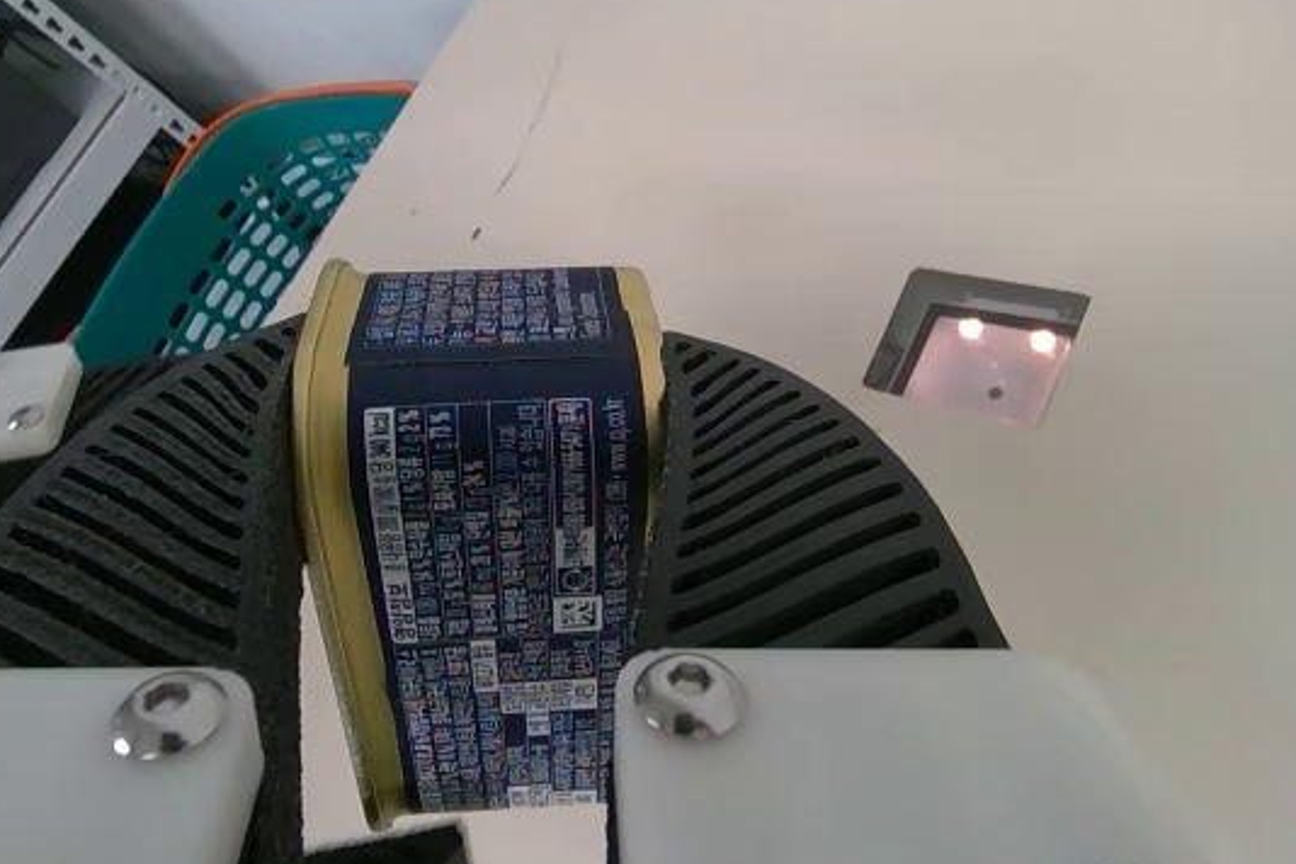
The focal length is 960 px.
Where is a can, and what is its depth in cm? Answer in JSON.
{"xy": [479, 442], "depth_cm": 11.2}
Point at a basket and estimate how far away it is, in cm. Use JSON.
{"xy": [236, 224], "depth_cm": 85.6}
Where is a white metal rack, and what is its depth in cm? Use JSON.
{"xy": [127, 110], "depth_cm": 119.2}
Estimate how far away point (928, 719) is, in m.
0.062
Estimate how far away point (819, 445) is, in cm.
10.0
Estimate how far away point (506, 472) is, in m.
0.114
